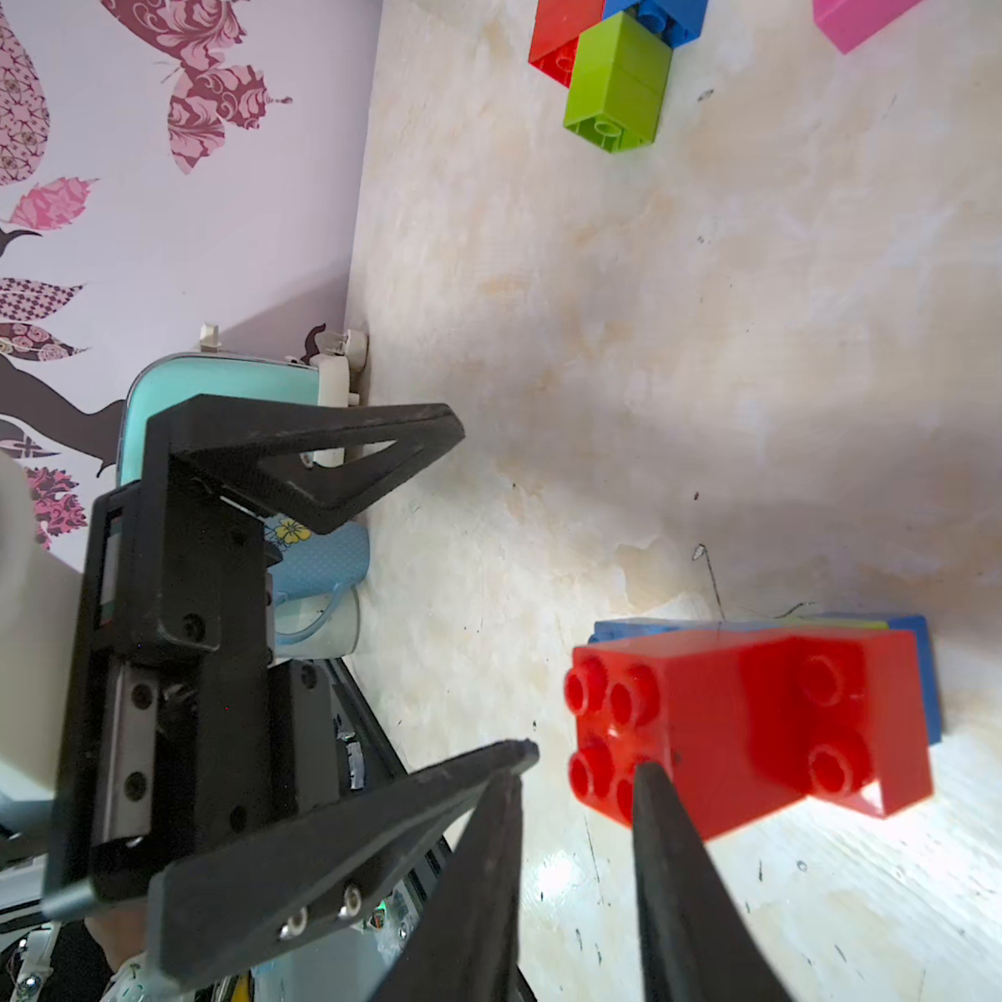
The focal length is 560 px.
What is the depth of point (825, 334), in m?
0.189
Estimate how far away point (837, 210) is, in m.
0.188
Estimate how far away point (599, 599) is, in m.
0.270
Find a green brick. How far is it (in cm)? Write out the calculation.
Pixel: (621, 64)
Edge pixels: (572, 72), (664, 92)
Apparent size = sqrt((664 - 572)**2 + (92 - 72)**2) = 94 px
True size ~ 4.3 cm
Distance from the camera = focal length * true size / apparent size = 560 * 4.3 / 94 = 25.6 cm
